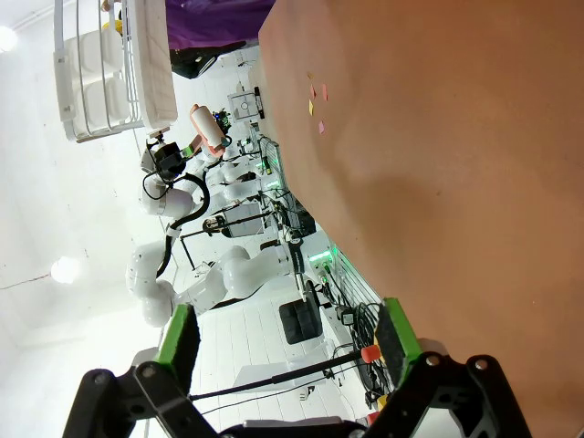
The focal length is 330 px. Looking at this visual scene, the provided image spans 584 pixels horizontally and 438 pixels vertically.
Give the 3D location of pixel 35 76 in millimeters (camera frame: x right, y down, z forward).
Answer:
(-3212, -1863, 2896)

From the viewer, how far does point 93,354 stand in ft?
10.501

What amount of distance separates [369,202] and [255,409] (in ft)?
7.369

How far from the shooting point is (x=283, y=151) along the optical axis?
1183 mm

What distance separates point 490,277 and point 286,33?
0.701m

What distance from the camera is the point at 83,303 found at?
158.31 inches

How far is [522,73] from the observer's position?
163 millimetres

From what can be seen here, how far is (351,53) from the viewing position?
0.413 meters

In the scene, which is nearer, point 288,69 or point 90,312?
point 288,69

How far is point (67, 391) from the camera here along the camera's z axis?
2.702 m

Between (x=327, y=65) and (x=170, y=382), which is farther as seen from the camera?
(x=327, y=65)

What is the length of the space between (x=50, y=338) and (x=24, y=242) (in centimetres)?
141.5

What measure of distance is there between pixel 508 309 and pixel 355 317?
2.649 feet

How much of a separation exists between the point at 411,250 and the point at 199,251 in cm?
426.5

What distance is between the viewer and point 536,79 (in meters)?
0.154

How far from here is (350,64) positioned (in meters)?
0.426

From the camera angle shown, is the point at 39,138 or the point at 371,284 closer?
the point at 371,284

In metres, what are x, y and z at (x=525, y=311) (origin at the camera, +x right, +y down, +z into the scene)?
(0.187, 0.069, 0.213)

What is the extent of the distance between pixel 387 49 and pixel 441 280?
26.6 centimetres

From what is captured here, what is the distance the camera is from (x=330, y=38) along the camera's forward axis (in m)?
0.465

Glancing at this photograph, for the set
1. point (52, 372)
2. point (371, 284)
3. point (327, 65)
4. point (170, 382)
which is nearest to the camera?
point (170, 382)

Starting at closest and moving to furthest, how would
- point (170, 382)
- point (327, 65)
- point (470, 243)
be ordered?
point (170, 382) → point (470, 243) → point (327, 65)

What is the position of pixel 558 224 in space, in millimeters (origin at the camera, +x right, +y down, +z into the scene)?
(176, 0, 168)
